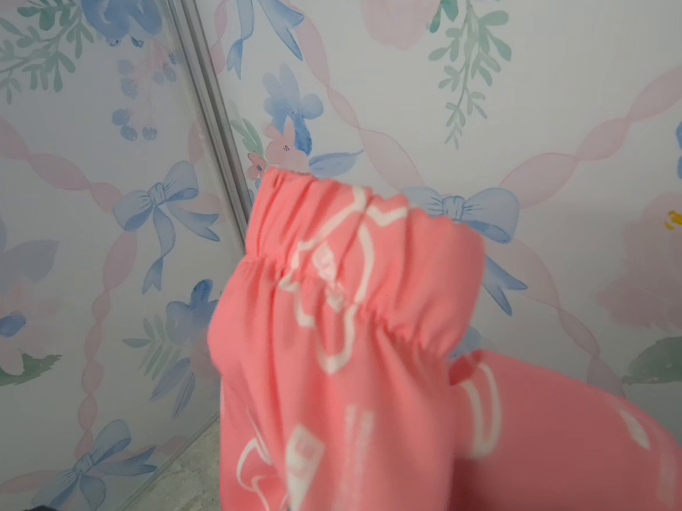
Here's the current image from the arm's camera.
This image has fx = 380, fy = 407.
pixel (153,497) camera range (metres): 0.612
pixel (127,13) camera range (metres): 0.509
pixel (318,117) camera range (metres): 0.511
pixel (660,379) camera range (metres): 0.392
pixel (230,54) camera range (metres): 0.552
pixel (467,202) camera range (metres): 0.434
